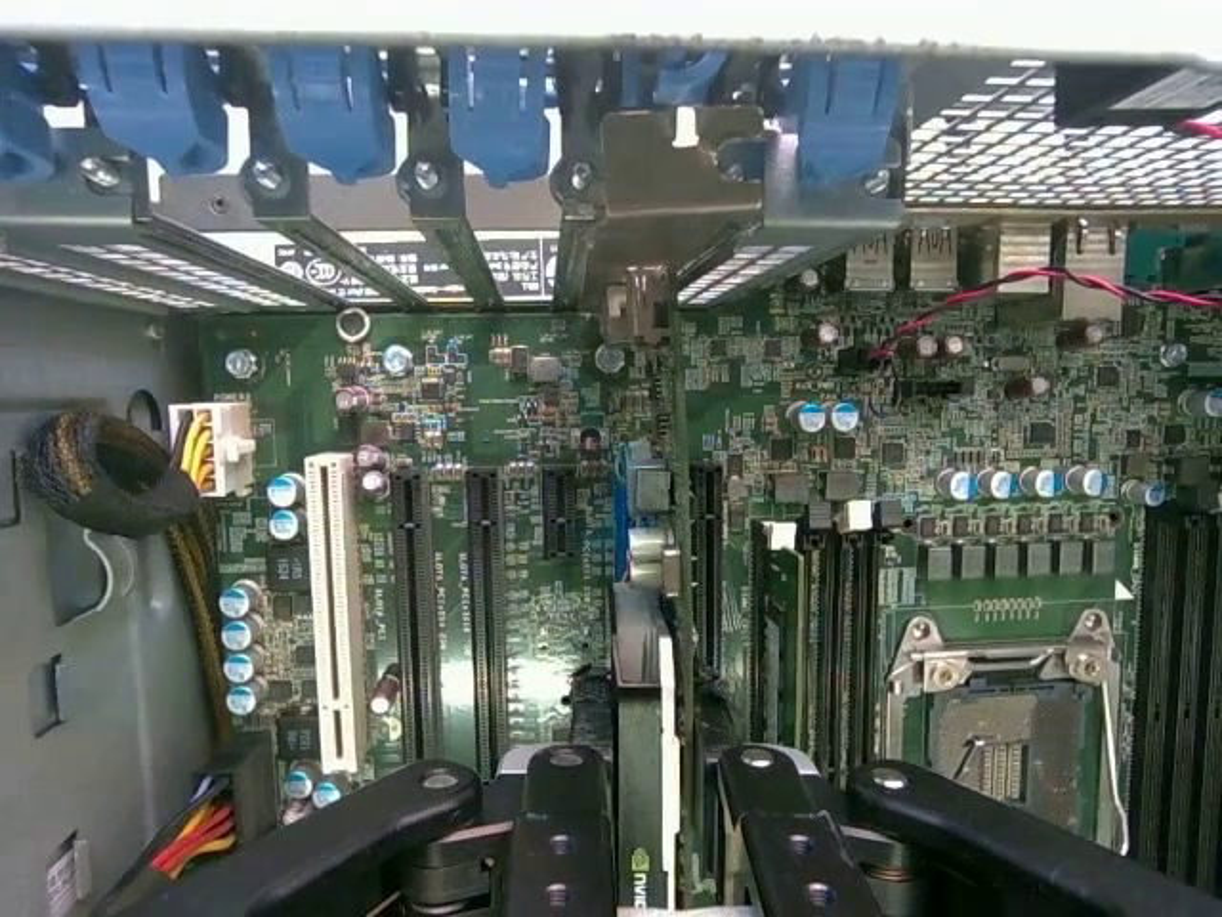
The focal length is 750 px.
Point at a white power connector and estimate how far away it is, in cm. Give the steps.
Pixel: (231, 447)
Endpoints: (212, 404), (212, 495)
Span in pixels = 495 - 404 = 91 px
Physical span ≈ 2.2 cm
Distance from the camera = focal length · physical span / span in pixels = 750 · 2.2 / 91 = 18.1 cm
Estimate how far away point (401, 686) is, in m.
0.212
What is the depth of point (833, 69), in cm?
8.7
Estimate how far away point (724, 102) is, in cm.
10.0
